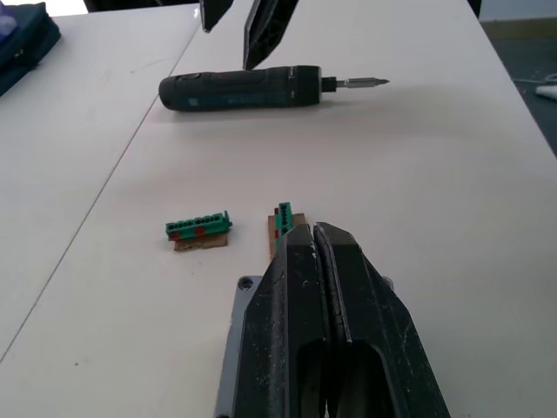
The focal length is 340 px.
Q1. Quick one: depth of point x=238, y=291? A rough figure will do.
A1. 6 inches.

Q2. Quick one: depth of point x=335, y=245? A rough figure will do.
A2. 3 inches.

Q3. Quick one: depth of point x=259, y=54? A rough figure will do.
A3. 11 inches.

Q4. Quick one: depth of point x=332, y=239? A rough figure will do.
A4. 3 inches.

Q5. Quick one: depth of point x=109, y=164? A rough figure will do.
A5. 12 inches.

